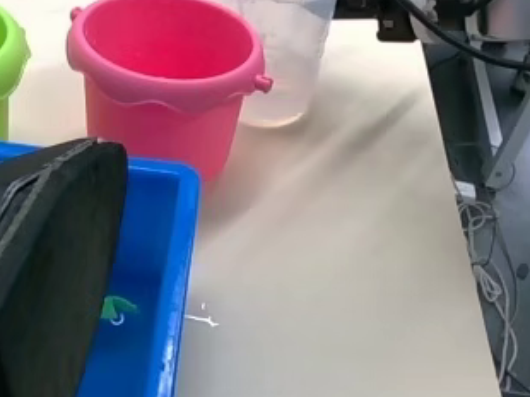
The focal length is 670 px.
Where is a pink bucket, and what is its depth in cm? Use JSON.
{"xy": [170, 62], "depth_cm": 42.7}
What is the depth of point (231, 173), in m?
0.423
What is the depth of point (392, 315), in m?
0.368
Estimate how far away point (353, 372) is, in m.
0.331
